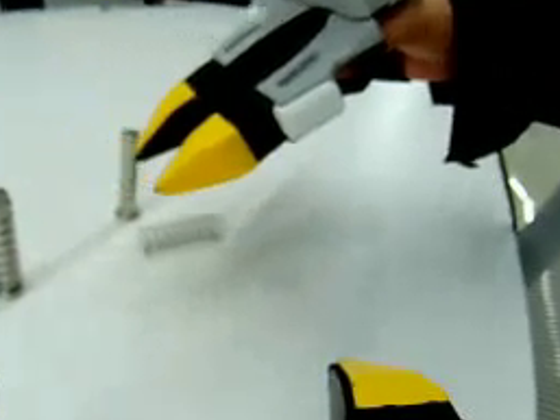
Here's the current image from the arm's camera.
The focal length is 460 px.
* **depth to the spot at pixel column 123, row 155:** 10.3 inches
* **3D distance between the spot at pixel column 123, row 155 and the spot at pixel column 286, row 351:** 5.8 inches
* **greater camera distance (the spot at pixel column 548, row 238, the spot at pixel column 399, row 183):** the spot at pixel column 399, row 183
